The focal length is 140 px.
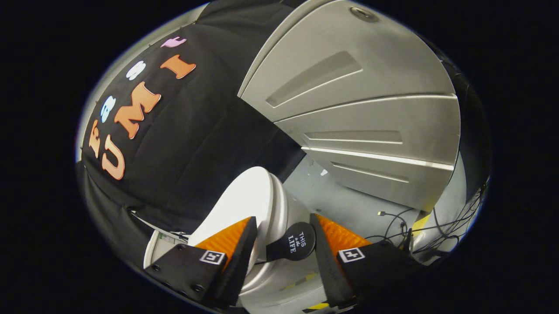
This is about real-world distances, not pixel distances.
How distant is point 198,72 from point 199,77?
0.173ft

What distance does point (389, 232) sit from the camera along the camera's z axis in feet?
0.807

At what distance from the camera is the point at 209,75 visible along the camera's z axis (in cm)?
64.1

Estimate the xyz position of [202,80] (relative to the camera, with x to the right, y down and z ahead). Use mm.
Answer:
(-506, -563, 634)

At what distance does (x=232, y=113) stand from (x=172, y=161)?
53.6 cm

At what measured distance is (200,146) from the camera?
0.773 meters

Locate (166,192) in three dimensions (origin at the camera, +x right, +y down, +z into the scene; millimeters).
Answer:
(-834, 277, 703)

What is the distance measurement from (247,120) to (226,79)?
0.365 m

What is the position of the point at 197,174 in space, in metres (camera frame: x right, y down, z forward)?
(-0.574, 0.120, 0.810)

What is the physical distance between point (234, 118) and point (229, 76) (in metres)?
0.336

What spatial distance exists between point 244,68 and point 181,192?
3.524ft

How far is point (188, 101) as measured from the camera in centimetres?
64.2

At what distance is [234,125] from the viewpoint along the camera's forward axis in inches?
32.97

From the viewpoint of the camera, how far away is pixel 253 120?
887 millimetres

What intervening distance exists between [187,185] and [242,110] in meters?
0.697

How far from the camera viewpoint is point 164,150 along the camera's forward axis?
642 millimetres

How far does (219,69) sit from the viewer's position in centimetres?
65.4

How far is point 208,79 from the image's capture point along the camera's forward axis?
0.646 m
